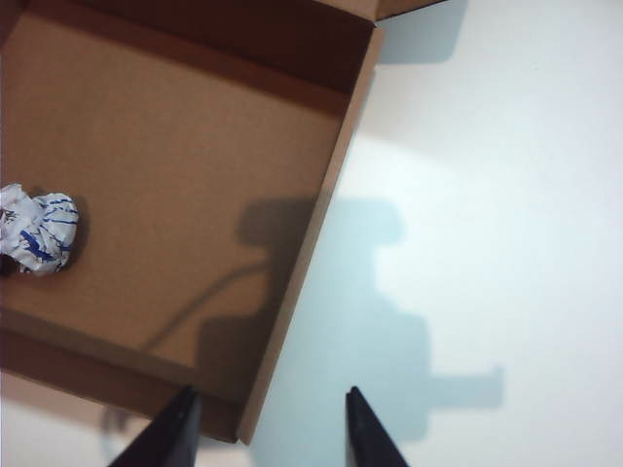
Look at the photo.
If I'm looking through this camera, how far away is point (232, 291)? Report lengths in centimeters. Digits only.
23.1
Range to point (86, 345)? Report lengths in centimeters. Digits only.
22.0
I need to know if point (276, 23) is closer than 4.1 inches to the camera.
No
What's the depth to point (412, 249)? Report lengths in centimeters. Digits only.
24.5
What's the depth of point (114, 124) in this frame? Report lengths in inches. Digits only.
9.6
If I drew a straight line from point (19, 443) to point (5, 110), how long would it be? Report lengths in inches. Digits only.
6.8
